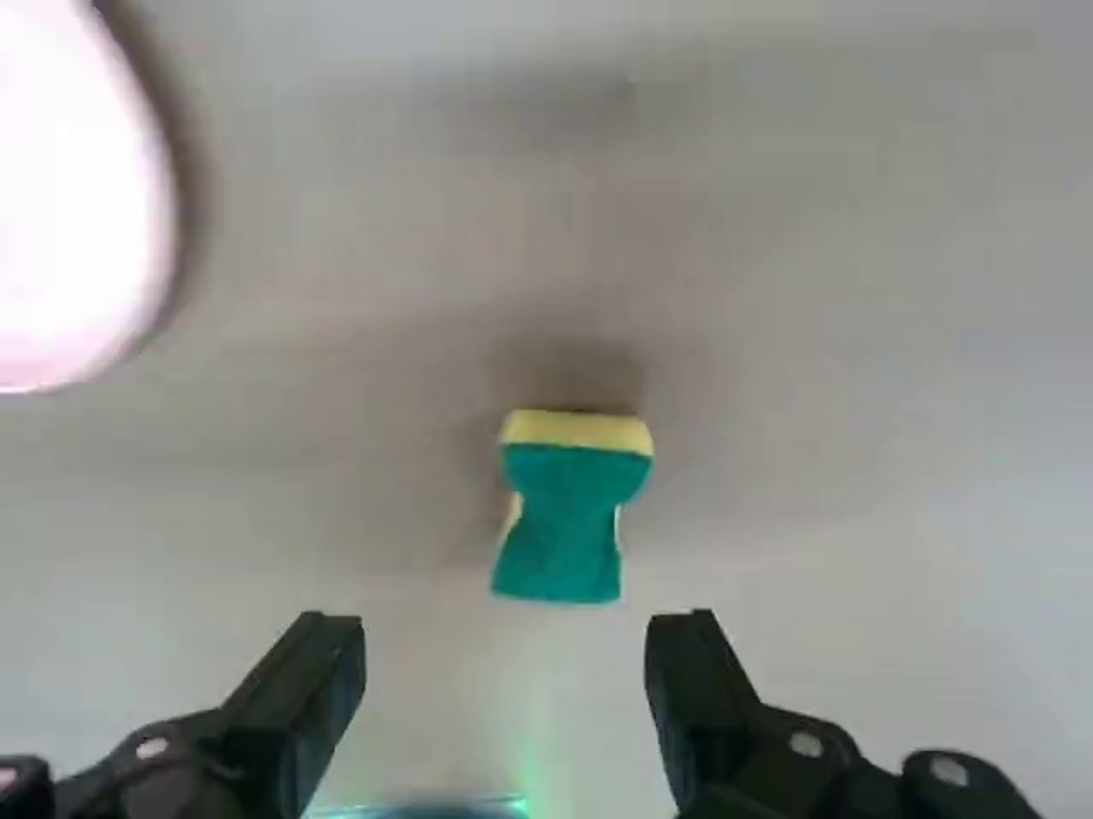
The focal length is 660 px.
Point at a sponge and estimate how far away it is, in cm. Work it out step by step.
Position in the image: (571, 505)
Edge pixels: (566, 604), (579, 411)
Apparent span = sqrt((579 - 566)^2 + (604 - 411)^2) = 193 px
True span ≈ 9.2 cm
Depth = focal length * true span / apparent span = 660 * 9.2 / 193 = 31.5 cm
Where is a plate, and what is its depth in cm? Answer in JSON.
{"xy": [69, 205], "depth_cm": 25.2}
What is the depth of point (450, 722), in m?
0.451
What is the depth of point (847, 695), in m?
0.440
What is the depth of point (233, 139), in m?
0.247
